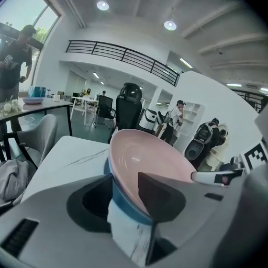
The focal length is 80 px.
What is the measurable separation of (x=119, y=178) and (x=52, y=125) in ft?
1.074

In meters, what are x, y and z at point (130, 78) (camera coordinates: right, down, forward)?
(-0.152, -3.166, 3.947)

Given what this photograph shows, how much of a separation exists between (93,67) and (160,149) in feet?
16.834

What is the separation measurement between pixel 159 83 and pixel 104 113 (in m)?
3.177

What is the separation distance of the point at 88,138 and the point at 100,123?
122.1cm

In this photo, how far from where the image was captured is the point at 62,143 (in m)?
0.197

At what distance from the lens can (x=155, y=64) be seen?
3195 millimetres

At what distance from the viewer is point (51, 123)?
217mm

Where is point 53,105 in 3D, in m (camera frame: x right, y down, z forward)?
(-0.836, -0.305, 0.559)

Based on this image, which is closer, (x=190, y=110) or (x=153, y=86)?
(x=190, y=110)

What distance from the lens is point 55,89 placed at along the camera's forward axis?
268.4cm

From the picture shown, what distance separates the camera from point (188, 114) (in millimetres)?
2528

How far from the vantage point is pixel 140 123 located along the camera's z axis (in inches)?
138.04

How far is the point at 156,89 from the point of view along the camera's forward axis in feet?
11.912

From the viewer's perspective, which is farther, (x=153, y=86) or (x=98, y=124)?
(x=153, y=86)

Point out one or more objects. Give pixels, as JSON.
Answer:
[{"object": "blue plate", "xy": [127, 203]}]

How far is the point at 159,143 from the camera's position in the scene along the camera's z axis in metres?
0.203

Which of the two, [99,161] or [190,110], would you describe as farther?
[190,110]
